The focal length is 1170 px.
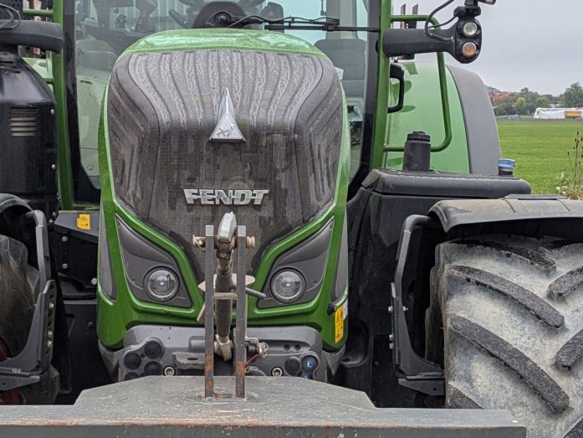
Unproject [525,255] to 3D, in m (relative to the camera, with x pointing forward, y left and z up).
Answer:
(3.04, -0.60, -0.09)

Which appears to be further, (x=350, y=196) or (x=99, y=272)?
(x=350, y=196)

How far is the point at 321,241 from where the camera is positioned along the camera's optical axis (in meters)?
3.06

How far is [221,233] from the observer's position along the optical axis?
260 cm

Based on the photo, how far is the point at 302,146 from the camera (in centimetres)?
299

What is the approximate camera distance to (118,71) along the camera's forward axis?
325cm

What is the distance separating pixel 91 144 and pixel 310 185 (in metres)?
1.26

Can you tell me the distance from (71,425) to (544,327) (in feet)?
3.88

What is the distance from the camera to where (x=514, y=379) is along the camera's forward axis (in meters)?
2.67

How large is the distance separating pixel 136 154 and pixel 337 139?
55 cm

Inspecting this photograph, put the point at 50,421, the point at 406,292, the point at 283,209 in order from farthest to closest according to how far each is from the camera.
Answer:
the point at 406,292 → the point at 283,209 → the point at 50,421

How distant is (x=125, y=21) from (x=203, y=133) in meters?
1.18

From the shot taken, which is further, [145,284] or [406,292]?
[406,292]

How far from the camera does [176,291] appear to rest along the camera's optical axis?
301cm

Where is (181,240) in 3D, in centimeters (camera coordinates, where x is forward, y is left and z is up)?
(298, 28, -6)

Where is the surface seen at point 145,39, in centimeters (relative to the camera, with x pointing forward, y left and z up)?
(343, 43, 52)

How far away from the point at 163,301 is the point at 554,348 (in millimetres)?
985

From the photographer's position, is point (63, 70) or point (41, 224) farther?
point (63, 70)

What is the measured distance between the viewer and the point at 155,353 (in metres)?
3.00

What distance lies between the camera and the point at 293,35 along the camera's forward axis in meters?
3.88

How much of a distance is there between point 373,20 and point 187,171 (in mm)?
1359

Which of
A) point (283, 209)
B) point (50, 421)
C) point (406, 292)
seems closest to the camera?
point (50, 421)

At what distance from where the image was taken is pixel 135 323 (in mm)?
3060
